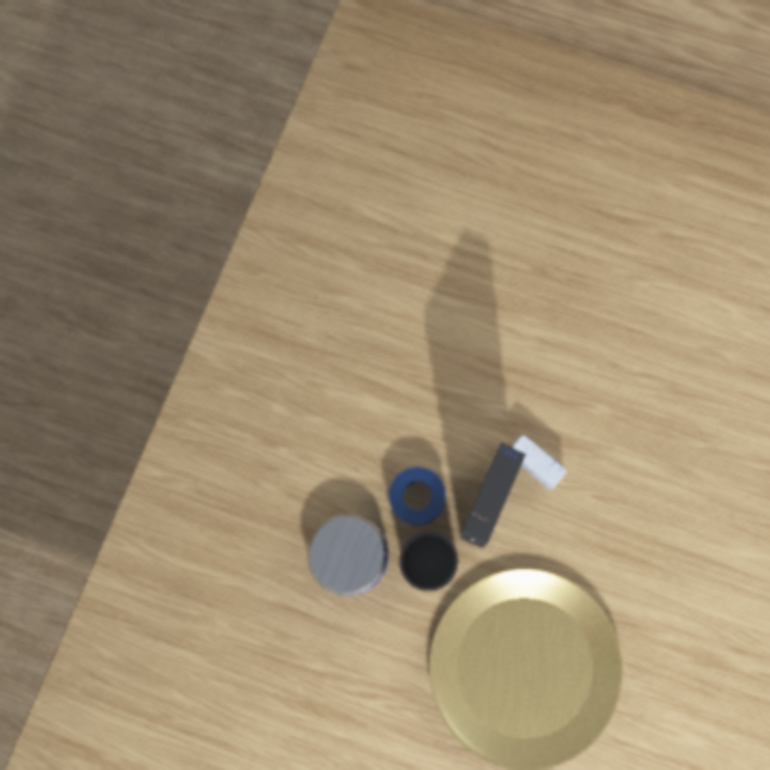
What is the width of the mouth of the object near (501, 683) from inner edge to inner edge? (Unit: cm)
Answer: 20
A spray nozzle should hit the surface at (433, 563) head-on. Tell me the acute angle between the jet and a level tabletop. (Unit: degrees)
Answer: 90
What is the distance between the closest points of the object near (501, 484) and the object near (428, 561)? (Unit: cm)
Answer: 1
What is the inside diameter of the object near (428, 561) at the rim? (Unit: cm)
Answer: 5
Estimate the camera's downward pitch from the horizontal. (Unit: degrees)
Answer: 77
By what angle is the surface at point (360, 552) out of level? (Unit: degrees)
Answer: 0
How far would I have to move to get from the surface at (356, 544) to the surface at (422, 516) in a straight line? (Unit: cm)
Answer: 8
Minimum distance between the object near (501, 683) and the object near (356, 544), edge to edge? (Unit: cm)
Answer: 8
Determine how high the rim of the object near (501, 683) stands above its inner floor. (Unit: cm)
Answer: 1
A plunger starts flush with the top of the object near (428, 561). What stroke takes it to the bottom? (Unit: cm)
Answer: 7
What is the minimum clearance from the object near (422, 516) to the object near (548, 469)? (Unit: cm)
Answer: 8
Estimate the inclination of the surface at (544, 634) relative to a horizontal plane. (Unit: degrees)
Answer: 0
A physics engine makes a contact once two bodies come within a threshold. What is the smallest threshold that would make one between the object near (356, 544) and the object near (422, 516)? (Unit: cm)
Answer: 2
